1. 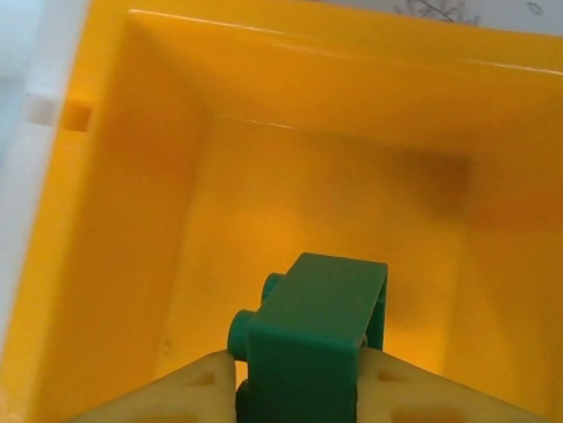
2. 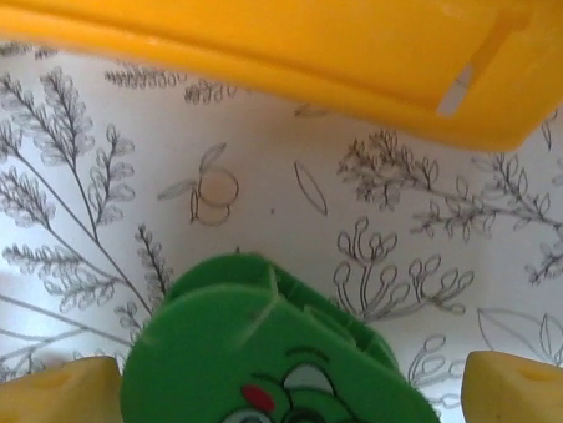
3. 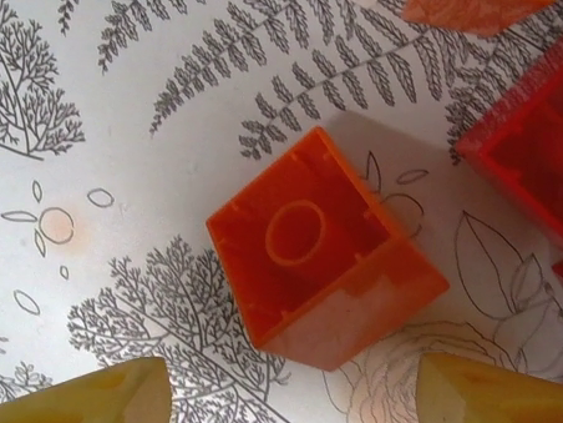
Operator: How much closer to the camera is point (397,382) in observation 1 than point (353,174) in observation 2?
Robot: 3.7 centimeters
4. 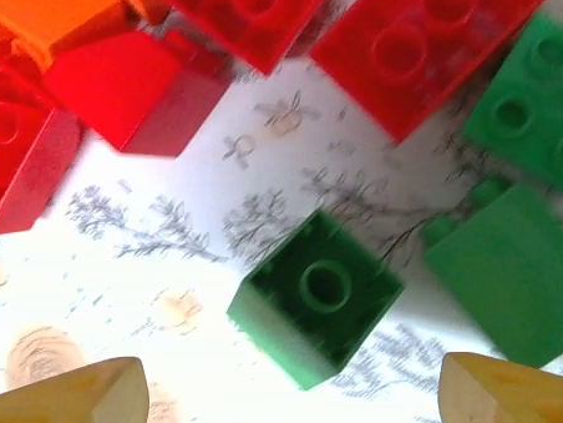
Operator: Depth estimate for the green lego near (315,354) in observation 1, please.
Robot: 7.7 centimeters
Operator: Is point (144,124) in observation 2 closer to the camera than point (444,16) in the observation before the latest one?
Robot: no
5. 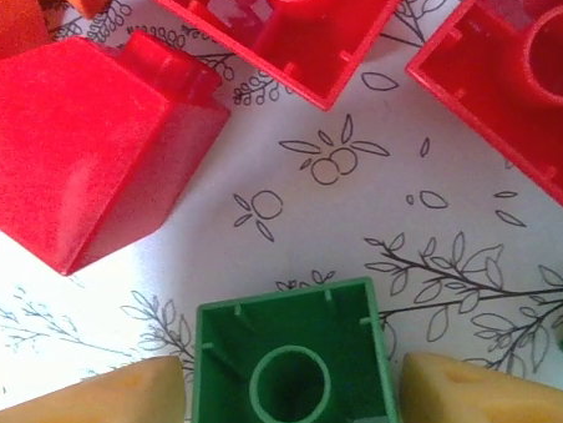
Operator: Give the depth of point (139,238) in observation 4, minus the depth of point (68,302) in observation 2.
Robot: 4.6 centimeters
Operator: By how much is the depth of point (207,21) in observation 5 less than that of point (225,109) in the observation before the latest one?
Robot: 8.3 centimeters
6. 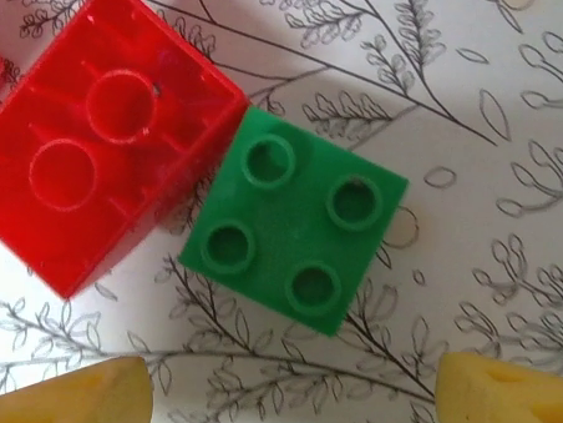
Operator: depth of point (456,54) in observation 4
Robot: 11.1 centimeters
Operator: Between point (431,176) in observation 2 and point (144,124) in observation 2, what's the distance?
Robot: 6.9 centimeters
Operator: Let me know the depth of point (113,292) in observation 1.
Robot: 12.4 centimeters
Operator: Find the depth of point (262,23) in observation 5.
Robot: 8.0 centimeters
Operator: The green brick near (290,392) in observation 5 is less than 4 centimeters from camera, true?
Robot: no
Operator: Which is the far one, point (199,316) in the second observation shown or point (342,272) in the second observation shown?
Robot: point (342,272) in the second observation shown
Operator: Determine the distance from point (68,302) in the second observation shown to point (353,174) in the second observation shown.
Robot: 7.4 centimeters
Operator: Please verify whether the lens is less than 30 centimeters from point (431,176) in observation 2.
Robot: yes
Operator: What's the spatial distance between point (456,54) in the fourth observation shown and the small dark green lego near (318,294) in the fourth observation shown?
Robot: 6.8 centimeters
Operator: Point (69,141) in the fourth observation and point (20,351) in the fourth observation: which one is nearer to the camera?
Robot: point (69,141) in the fourth observation
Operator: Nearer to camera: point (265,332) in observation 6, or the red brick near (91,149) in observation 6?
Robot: the red brick near (91,149) in observation 6
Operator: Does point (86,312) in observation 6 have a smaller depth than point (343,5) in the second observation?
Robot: no
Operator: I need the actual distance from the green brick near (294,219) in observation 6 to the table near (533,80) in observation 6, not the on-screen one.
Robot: 6.0 centimeters
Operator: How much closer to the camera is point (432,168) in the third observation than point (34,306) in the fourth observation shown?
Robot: 7.0 centimeters
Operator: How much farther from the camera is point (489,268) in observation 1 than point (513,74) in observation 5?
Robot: 7.4 centimeters
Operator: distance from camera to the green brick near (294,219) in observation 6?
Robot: 8.4 centimeters
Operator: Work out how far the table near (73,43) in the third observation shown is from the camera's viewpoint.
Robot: 11.0 centimeters
